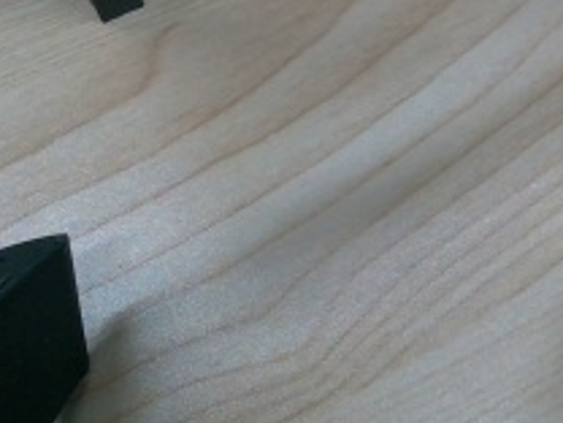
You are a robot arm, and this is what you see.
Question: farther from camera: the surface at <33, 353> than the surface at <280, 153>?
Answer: No.

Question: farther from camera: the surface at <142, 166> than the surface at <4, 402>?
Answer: Yes.

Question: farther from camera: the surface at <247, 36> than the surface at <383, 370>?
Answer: Yes.

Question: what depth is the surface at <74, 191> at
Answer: Depth: 0.140 m.

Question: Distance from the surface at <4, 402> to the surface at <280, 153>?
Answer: Around 0.089 m, point to point.

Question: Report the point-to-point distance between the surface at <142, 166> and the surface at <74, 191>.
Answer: Approximately 0.016 m.

